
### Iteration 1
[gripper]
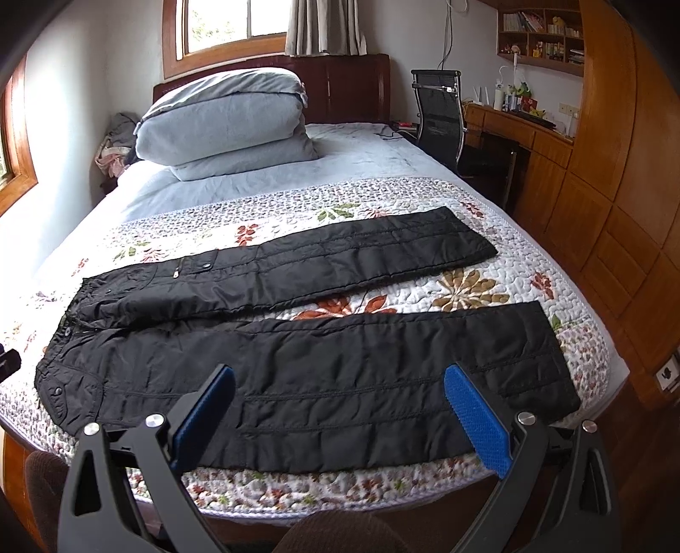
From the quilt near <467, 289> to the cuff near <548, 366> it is 19.4 cm.

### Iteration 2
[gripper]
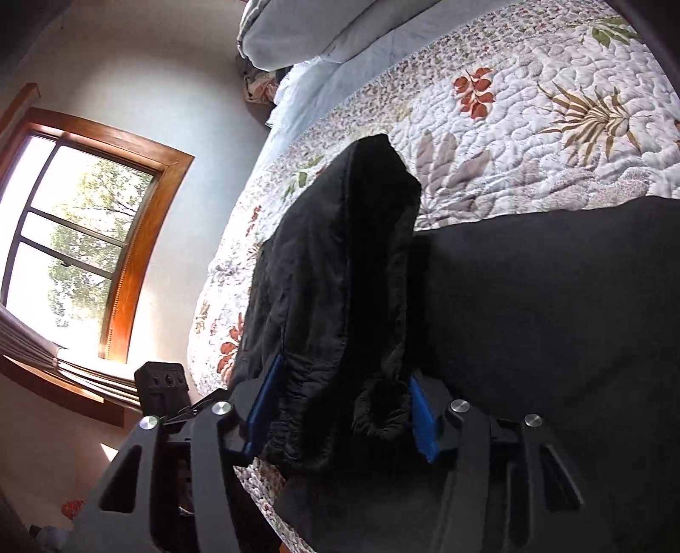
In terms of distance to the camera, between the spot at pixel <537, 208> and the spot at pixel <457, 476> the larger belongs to the spot at pixel <537, 208>.
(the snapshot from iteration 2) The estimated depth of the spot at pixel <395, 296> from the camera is 10.8 cm.
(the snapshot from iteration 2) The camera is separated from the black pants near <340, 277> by 10.5 cm.
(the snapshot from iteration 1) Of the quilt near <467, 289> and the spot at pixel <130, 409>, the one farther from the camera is the quilt near <467, 289>.
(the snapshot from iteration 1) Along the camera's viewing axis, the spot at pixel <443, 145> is 120.2 cm out.
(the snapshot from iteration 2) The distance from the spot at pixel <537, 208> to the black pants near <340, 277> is 13.8 cm.
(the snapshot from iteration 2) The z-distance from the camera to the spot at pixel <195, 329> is 76.0 cm.
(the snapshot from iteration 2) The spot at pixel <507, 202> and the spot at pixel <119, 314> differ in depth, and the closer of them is the spot at pixel <507, 202>.
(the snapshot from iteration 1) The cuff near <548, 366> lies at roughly 27.8 cm from the camera.
